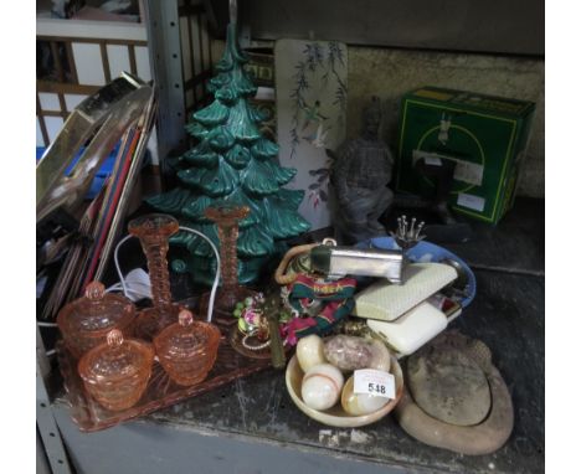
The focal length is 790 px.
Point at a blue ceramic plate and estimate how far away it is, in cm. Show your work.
Location: (426, 256)
Edges: (360, 242), (474, 281)
Span in the image = √((474 - 360)² + (281 - 242)²) = 120 px
Real span ≈ 18.9 cm
Distance from the camera = focal length · real span / span in the image = 790 · 18.9 / 120 = 124.4 cm
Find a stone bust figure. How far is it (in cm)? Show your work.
Location: (361, 180)
Edges: (354, 242), (373, 97)
Span in the image = √((373 - 354)² + (242 - 97)²) = 146 px
Real span ≈ 23.4 cm
Distance from the camera = focal length · real span / span in the image = 790 · 23.4 / 146 = 126.6 cm
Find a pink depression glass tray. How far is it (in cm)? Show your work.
Location: (154, 390)
Edges: (70, 402), (268, 365)
Span in the image = √((268 - 70)² + (402 - 365)²) = 201 px
Real span ≈ 25.8 cm
Distance from the camera = focal length · real span / span in the image = 790 · 25.8 / 201 = 101.4 cm
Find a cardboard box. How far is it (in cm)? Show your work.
Location: (464, 144)
Edges: (401, 112), (517, 176)
Span in the image = √((517 - 401)² + (176 - 112)²) = 132 px
Real span ≈ 22.4 cm
Distance from the camera = focal length · real span / span in the image = 790 · 22.4 / 132 = 134.1 cm
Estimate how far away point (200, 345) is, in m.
1.01
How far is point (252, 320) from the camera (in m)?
1.10
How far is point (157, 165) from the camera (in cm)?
134.6
